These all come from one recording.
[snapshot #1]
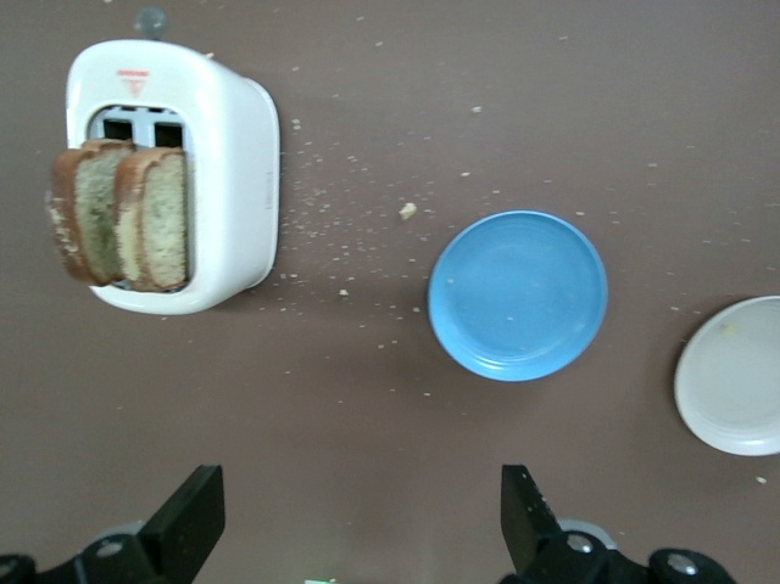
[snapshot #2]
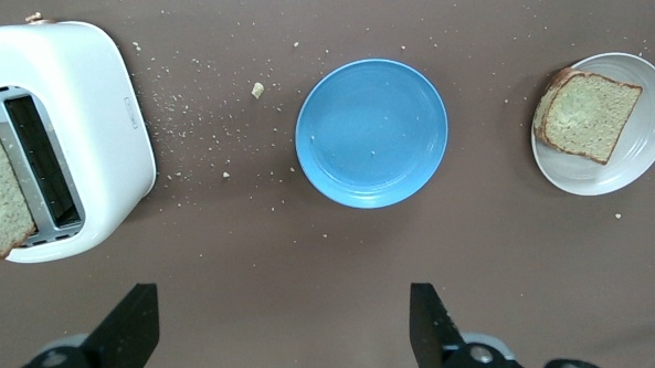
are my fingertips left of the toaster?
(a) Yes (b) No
(b) No
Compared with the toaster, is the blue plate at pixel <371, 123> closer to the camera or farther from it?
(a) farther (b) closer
(a) farther
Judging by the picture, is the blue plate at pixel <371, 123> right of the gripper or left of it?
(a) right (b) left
(a) right
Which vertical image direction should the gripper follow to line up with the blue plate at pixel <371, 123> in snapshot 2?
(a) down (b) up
(b) up
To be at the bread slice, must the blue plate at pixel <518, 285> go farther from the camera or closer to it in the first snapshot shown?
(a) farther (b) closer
(b) closer
